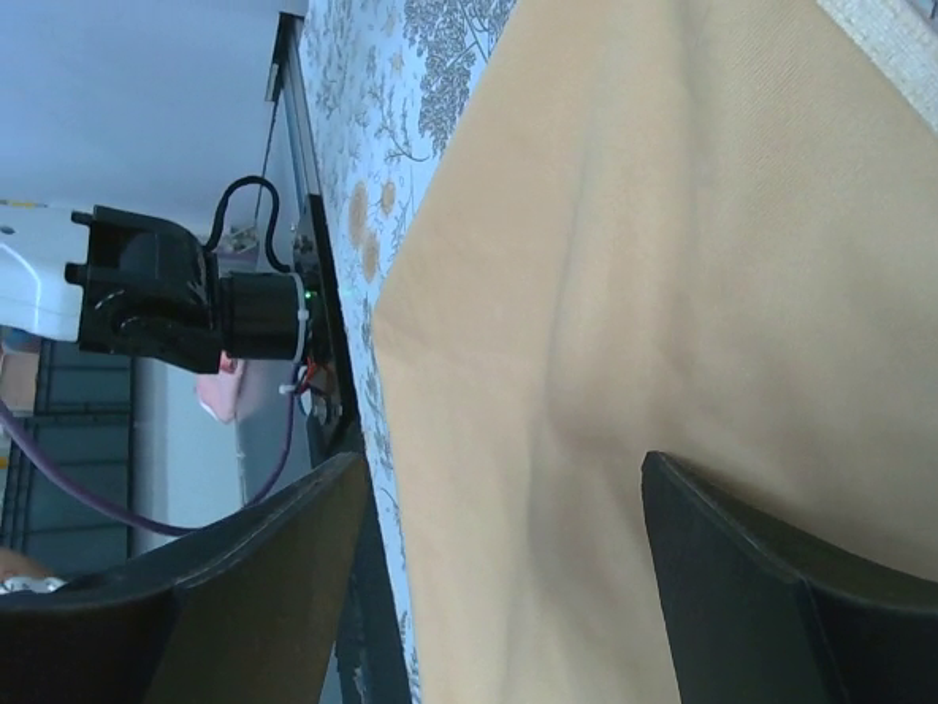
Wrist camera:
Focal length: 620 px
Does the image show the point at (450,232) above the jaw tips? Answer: Yes.
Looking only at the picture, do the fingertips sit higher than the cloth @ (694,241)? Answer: No.
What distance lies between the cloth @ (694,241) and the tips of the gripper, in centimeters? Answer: The cloth @ (694,241) sits 6.8 centimeters from the gripper's fingertips.
